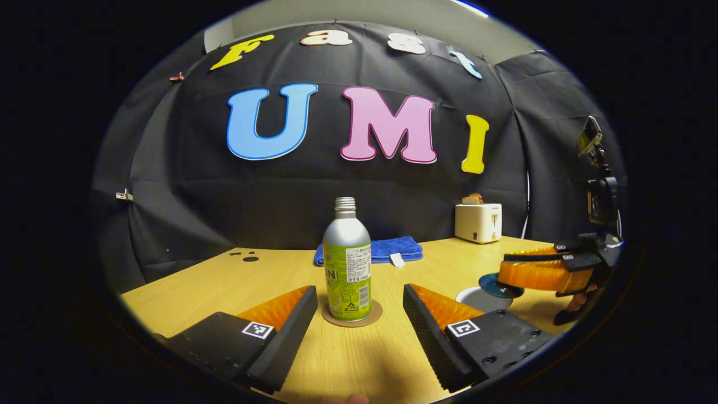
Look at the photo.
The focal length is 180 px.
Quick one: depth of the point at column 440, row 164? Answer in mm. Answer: 488
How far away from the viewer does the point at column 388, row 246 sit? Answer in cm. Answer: 45.5
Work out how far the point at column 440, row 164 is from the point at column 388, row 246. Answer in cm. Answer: 31.3
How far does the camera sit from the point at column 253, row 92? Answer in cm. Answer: 34.9
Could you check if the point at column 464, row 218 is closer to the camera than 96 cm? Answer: Yes.
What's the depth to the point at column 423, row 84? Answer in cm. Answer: 43.7
